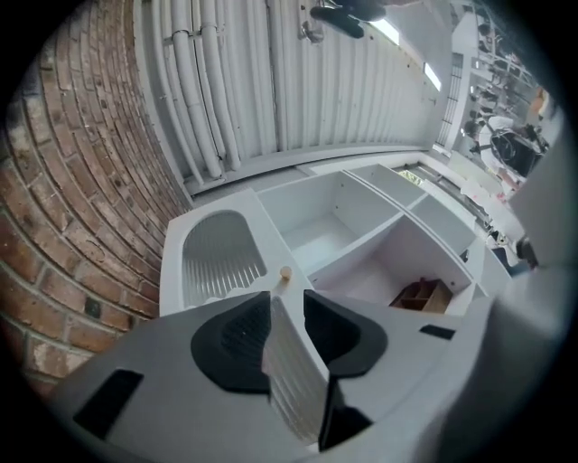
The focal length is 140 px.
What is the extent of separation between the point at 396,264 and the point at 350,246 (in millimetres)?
330

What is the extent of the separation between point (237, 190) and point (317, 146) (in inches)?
42.95

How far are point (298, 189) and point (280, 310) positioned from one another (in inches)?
16.61

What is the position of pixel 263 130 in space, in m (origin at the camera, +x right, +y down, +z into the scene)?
(-0.233, -0.925, 1.125)

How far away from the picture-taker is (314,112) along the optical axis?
1.187 metres

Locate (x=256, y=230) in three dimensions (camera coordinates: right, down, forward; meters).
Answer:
(-0.074, 0.005, 0.310)

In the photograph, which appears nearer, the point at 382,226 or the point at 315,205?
the point at 382,226

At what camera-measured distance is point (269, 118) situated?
42.56 inches

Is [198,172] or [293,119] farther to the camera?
[293,119]

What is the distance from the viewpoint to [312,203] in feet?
1.973

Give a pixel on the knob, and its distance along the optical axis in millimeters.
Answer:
(285,272), 225 millimeters

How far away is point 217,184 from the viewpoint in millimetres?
909

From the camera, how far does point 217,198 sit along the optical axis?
102.1 cm

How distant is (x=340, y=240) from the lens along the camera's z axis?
59.7cm

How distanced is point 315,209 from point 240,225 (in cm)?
38.5

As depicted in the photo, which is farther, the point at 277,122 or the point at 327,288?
the point at 277,122

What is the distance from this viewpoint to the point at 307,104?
109.1cm

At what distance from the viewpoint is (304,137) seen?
1.340 metres
